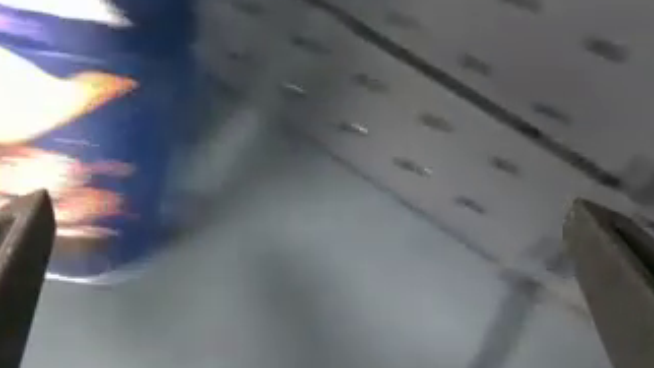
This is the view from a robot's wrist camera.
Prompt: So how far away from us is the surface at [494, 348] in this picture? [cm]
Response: 22.9 centimeters.

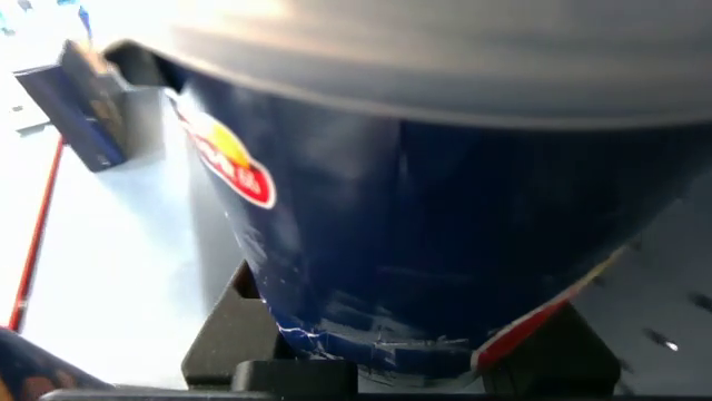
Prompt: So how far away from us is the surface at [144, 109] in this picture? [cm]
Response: 46.9 centimeters.

